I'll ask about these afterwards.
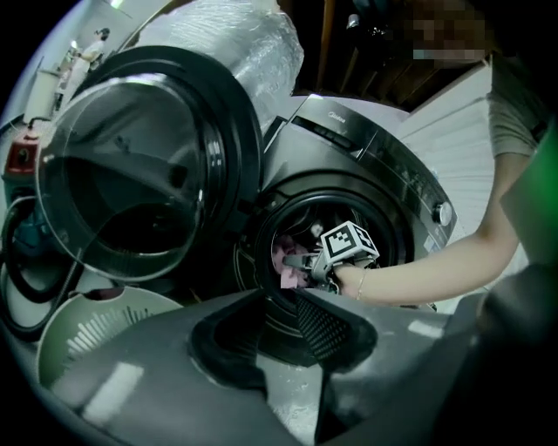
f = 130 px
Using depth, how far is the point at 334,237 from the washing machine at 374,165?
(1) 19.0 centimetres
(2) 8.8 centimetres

1

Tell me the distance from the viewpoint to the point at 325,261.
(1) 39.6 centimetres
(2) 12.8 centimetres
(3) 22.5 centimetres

3

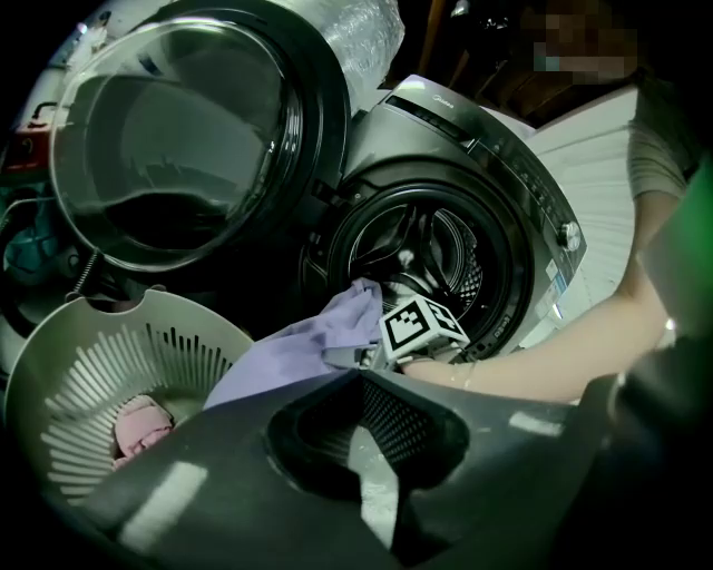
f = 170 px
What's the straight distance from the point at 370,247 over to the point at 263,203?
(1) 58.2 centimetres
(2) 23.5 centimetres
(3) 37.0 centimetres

1

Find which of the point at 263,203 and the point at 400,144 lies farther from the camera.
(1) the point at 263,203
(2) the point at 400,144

2

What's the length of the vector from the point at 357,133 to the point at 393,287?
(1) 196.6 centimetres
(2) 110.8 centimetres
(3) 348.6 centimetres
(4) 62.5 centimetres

4

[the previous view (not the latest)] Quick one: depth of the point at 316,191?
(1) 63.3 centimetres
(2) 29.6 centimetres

2

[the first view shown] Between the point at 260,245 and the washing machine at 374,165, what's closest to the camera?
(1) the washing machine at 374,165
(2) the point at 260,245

1

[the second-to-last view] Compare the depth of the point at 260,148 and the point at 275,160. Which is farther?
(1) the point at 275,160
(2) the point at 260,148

1

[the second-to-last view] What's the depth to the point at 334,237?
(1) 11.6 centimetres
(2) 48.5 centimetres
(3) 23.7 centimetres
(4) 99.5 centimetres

3

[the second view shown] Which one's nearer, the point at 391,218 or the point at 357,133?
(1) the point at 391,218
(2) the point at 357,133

2

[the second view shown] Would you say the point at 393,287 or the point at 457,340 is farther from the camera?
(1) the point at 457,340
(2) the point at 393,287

2

